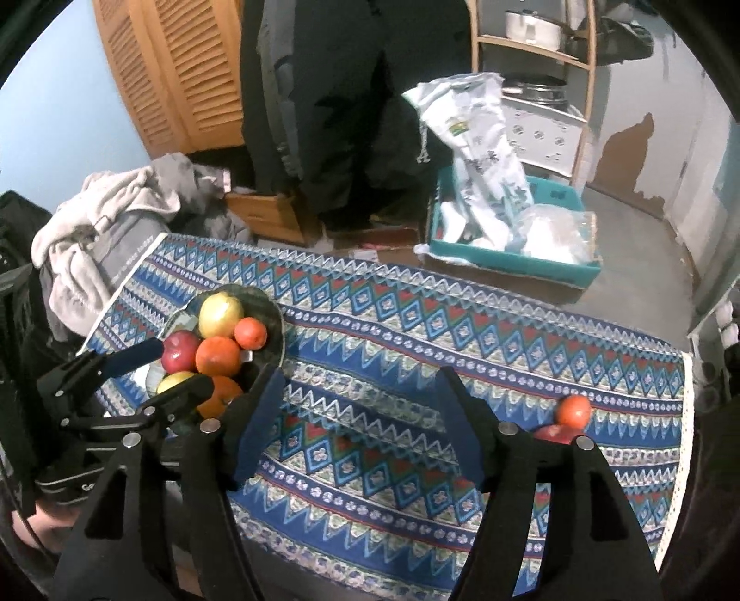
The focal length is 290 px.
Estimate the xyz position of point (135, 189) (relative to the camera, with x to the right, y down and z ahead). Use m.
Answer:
(-0.551, -0.272, 0.507)

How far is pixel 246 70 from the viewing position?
1.481 ft

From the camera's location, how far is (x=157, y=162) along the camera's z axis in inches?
27.53

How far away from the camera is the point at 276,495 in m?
0.245

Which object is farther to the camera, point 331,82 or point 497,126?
point 497,126

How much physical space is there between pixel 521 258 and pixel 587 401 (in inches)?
10.65

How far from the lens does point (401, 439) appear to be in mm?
288

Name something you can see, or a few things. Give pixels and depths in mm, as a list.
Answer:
- small orange fruit (574, 411): 239 mm

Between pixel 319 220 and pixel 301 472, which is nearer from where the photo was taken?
pixel 301 472

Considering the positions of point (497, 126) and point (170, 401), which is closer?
point (170, 401)

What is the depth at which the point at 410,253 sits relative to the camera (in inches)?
28.74

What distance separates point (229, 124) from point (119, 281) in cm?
52.9

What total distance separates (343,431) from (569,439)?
0.245 m

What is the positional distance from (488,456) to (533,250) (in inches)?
19.47

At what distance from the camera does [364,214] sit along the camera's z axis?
35.02 inches

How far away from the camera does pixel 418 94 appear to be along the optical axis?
37.4 cm

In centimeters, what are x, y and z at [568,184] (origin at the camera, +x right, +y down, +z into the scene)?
(53.1, -29.0, 53.1)

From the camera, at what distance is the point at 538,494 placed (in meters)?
0.221
